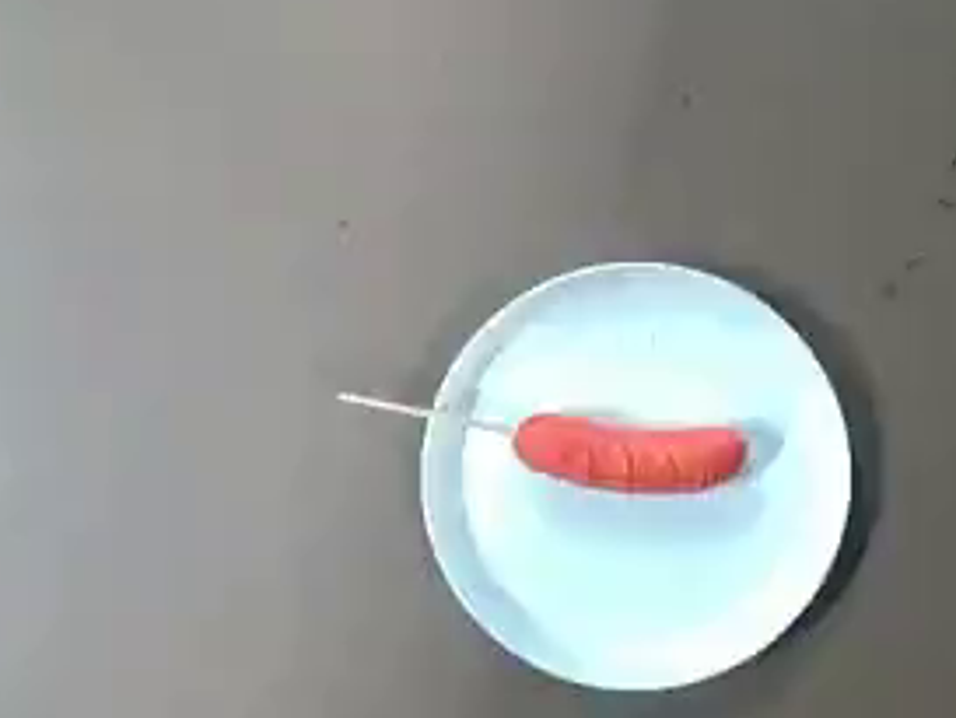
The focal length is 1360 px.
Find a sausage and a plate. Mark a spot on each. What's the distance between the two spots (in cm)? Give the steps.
Sausage: pixel (572, 450), depth ~ 56.8 cm
Plate: pixel (611, 590), depth ~ 60.5 cm
Gap across the image ~ 6.2 cm
Depth gap = 60.5 - 56.8 = 3.7 cm
Straight-line distance = sqrt(gap across the image**2 + depth gap**2) = sqrt(6.2**2 + 3.7**2) = 7.2 cm
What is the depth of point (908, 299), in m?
0.583
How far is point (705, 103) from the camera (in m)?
0.575
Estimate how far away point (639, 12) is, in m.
0.570
